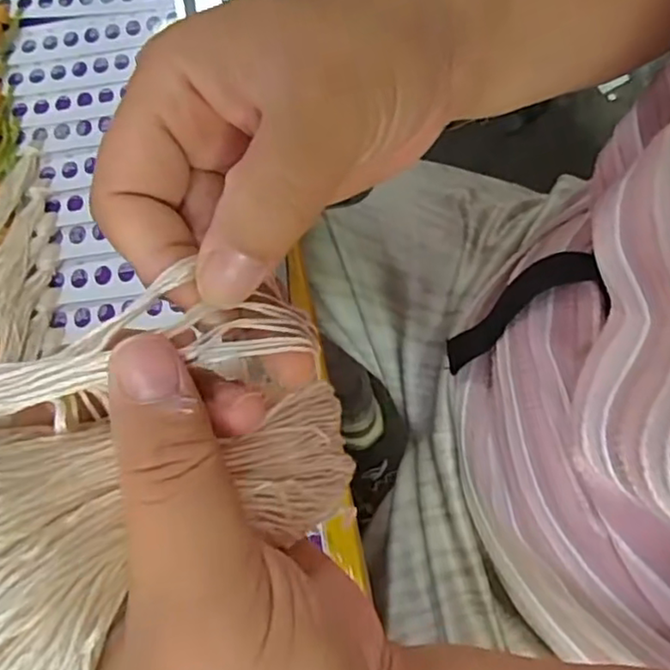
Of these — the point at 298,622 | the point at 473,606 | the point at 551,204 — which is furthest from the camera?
the point at 551,204

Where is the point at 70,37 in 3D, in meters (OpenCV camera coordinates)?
(-0.170, -0.192, 0.390)

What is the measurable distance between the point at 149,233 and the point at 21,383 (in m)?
0.045

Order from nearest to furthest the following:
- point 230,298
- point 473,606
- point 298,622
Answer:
1. point 298,622
2. point 230,298
3. point 473,606

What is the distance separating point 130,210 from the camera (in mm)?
154

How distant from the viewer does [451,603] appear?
16.55 inches

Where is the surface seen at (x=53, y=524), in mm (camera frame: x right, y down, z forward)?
(-56, 37, 131)

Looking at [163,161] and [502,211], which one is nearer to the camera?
[163,161]

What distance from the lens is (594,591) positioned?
0.326m

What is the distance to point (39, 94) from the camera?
1.255 feet

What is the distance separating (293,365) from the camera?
0.517 feet

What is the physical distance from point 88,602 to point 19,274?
274mm

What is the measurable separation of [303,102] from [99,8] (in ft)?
1.083

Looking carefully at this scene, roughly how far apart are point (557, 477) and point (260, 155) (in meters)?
0.242

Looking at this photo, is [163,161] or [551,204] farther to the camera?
[551,204]

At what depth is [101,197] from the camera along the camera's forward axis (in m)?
0.155

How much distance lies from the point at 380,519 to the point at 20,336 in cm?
29.0

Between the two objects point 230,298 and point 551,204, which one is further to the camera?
point 551,204

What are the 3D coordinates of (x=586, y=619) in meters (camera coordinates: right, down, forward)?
(0.127, 0.143, 0.341)

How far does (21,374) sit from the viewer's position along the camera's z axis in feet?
0.464

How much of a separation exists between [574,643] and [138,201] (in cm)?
33.4

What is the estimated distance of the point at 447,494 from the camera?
1.393ft

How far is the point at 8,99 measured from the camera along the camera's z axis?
37.9 cm
